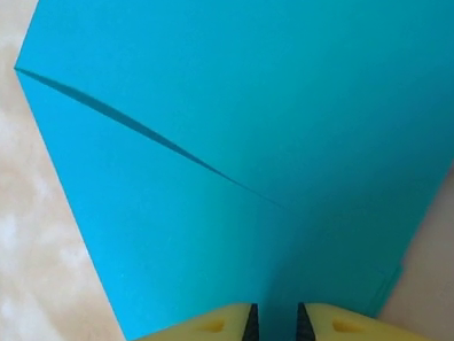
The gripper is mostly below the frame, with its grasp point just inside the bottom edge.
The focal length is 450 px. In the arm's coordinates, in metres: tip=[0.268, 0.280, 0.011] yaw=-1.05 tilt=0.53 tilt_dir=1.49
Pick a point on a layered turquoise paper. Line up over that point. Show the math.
Layered turquoise paper: at (263, 57)
Going straight down, the gripper lands at: (283, 321)
Gap right in the picture ≈ -0.004 m
Gap up in the picture ≈ 0.054 m
Picture right, in the arm's axes = (cos(yaw), sin(yaw)) = (cos(-1.05), sin(-1.05)) = (0.498, -0.867)
Picture up, in the arm's axes = (-sin(yaw), cos(yaw)) = (0.867, 0.498)
Move = gap right × picture right + gap up × picture up = -0.004 × (0.498, -0.867) + 0.054 × (0.867, 0.498) = (0.045, 0.030) m
Goal = tip + move = (0.268, 0.280) + (0.045, 0.030) = (0.313, 0.310) m
Distance to move = √(0.045² + 0.030²) = 0.054 m
Lined up to begin with (within 0.02 m)? 0.054 ≥ 0.02, so no
